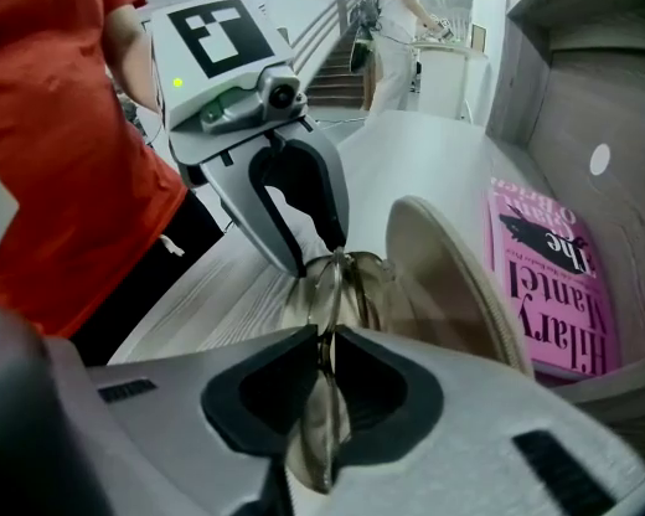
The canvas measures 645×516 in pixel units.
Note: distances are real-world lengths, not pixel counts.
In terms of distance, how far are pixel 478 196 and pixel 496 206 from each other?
0.236 ft

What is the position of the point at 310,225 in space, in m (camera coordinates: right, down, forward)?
(-0.015, -0.041, 0.230)

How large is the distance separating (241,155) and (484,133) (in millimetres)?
649

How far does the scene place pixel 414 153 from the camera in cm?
30.6

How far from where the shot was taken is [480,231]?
0.183 m

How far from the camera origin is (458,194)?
0.740 feet

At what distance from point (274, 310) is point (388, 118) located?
600 millimetres

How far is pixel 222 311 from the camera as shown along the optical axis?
171 millimetres

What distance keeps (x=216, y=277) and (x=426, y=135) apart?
1.679 feet

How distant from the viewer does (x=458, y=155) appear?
0.290m

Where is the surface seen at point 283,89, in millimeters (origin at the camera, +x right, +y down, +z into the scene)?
(-25, -103, 87)

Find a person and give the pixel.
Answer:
(404, 10)

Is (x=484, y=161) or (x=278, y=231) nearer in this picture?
(x=278, y=231)

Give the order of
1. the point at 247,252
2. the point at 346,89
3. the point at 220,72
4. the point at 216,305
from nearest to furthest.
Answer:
the point at 220,72 < the point at 216,305 < the point at 247,252 < the point at 346,89

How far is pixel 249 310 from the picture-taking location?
0.169 metres

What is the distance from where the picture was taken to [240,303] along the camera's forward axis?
174 mm

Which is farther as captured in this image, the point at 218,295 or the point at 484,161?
the point at 484,161

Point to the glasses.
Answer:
(325, 418)

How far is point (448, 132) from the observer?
0.367 metres
